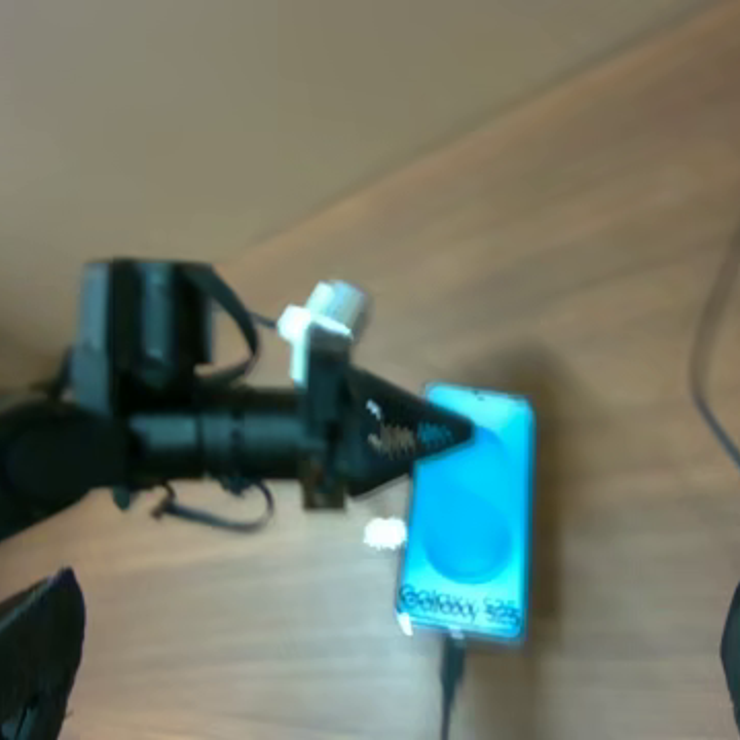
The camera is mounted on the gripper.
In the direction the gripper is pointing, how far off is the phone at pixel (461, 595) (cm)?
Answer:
20.0
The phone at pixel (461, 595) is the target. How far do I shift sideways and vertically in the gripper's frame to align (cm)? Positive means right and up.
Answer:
[3.0, -18.4]
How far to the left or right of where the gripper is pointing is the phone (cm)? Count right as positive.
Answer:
3.0
